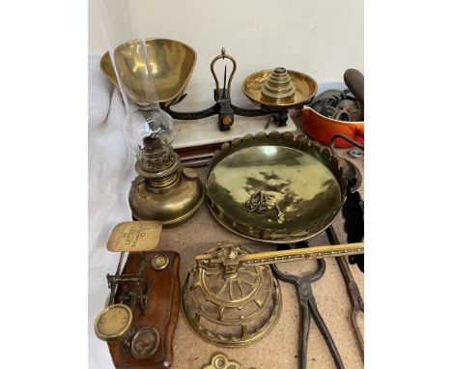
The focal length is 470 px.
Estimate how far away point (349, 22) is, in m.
1.335
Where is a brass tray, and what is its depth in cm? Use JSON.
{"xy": [279, 180], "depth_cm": 112.1}
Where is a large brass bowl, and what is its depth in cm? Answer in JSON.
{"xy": [161, 65], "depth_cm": 124.1}
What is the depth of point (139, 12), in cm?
119.9
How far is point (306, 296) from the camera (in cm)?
93.8
